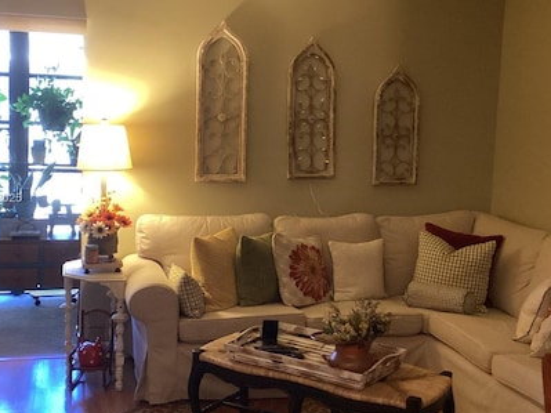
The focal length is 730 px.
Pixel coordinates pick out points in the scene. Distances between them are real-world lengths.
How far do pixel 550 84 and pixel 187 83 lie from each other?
2298 mm

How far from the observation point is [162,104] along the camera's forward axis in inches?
183

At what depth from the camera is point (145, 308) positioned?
12.5 feet

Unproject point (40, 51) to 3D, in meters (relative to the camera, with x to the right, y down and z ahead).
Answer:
(-2.14, -1.41, 6.68)

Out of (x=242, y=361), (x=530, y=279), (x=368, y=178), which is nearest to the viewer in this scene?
(x=242, y=361)

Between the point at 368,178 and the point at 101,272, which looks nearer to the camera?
the point at 101,272

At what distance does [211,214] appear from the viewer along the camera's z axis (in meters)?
4.82

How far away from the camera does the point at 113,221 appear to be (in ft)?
14.0

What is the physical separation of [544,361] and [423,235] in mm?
3087

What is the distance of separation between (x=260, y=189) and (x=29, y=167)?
282 centimetres

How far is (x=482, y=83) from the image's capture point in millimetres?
5163

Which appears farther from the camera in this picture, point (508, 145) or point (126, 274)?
point (508, 145)

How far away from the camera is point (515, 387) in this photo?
3355 millimetres

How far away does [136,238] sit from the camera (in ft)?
15.2

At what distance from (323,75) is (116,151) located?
4.92 ft

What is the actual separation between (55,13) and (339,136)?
197 cm

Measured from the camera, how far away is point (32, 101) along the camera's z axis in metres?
6.45

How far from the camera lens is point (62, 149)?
670 cm

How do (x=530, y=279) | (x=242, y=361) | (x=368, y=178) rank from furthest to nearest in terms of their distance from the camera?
1. (x=368, y=178)
2. (x=530, y=279)
3. (x=242, y=361)

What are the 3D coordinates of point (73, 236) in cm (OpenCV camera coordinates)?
(-181, 27, 661)

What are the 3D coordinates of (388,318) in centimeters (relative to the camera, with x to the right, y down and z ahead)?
(48, 47, 306)

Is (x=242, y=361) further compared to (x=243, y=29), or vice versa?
(x=243, y=29)

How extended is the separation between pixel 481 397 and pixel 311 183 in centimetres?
191
